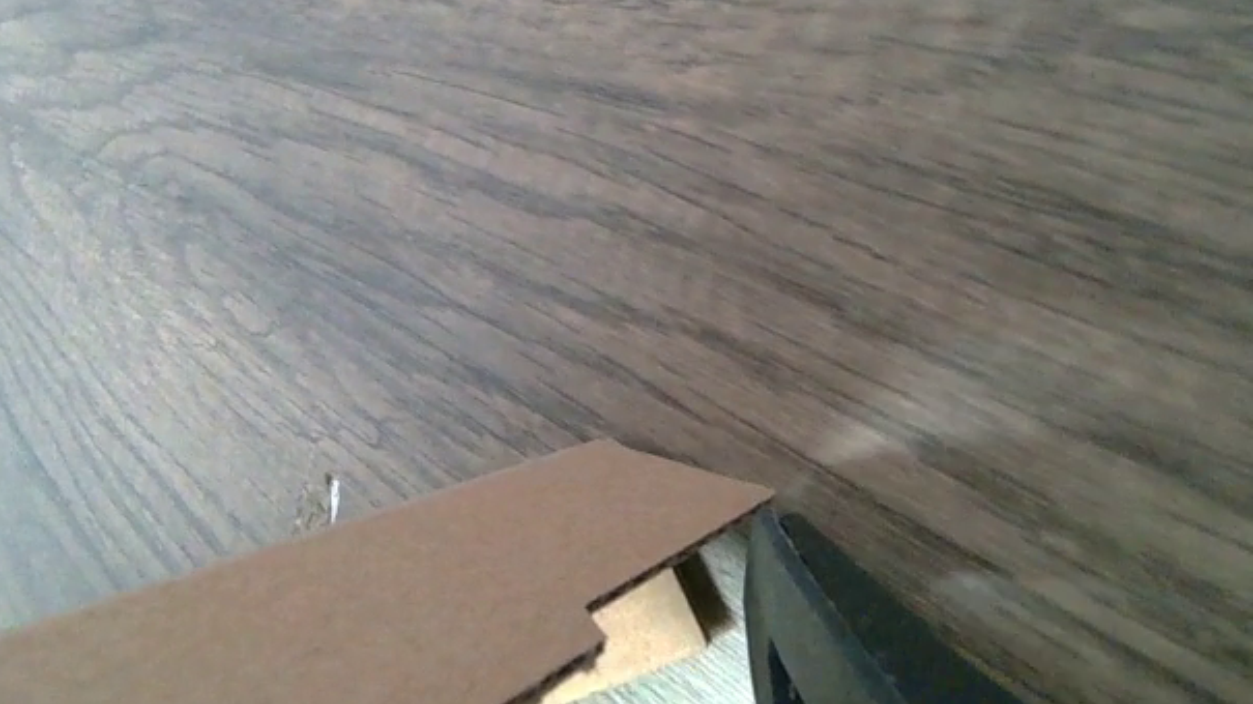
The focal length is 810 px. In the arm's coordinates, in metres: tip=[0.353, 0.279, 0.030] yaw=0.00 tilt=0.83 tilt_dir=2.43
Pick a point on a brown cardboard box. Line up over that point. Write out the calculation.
Brown cardboard box: at (357, 642)
Going straight down, the gripper lands at: (599, 560)
Error right in the image ≈ 0.006 m, ignoring height (the point only appears left of the landing spot because of the viewpoint)
Error up in the image ≈ 0.003 m
Image right, in the arm's axes = (cos(yaw), sin(yaw)) = (cos(0.00), sin(0.00)) = (1.000, 0.000)
Image up, in the arm's axes = (-sin(yaw), cos(yaw)) = (0.000, 1.000)
Move = error right · image right + error up · image up = 0.006 · (1.000, 0.000) + 0.003 · (0.000, 1.000) = (0.006, 0.003) m
New position = tip + move = (0.353, 0.279) + (0.006, 0.003) = (0.359, 0.282) m
Length of the move = √(0.006² + 0.003²) = 0.007 m
Lined up already (within 0.02 m)? 0.007 < 0.02, so yes
